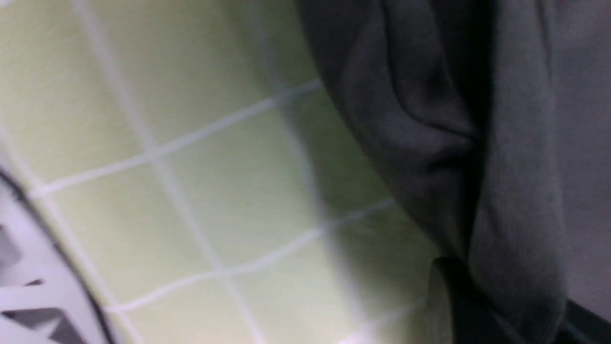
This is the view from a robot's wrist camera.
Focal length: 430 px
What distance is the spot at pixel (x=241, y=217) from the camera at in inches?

6.1

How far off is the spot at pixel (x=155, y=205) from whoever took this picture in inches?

5.9

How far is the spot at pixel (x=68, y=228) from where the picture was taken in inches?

5.8

